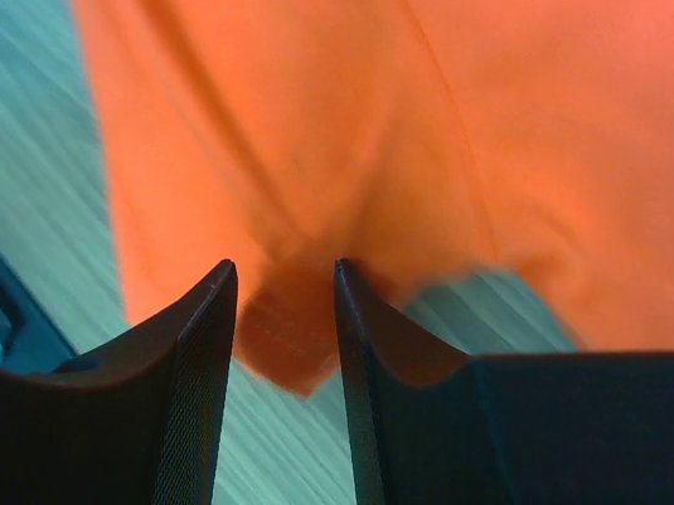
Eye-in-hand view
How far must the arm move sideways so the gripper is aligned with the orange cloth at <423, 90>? Should be 3.6 cm to the right.
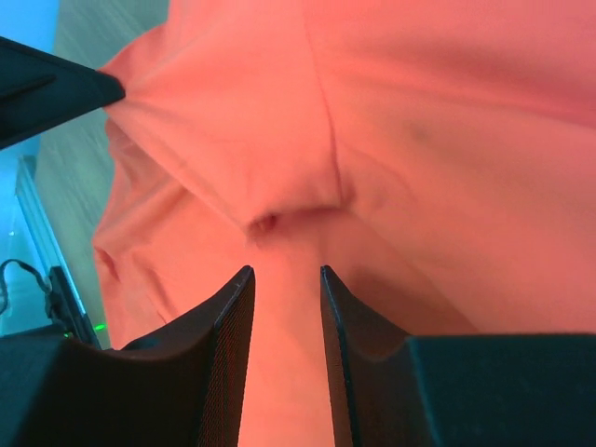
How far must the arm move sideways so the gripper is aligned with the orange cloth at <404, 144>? Should be 4.4 cm to the right.
